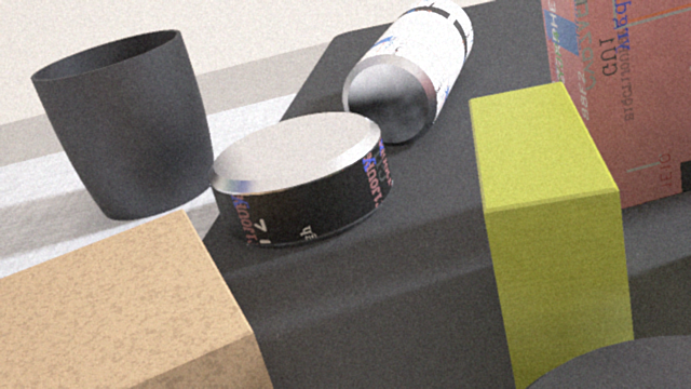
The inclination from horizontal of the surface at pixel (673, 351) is 0 deg.
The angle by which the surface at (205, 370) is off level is 90 deg.
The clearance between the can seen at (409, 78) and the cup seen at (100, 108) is 8.0 cm.
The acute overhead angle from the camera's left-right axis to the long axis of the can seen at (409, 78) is 72 deg.
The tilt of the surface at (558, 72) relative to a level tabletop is 90 deg.
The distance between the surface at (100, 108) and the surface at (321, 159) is 12.8 cm.
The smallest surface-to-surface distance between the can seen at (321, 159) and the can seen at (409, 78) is 2.1 cm.
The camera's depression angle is 24 deg.
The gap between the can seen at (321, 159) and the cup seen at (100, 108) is 3.7 cm.
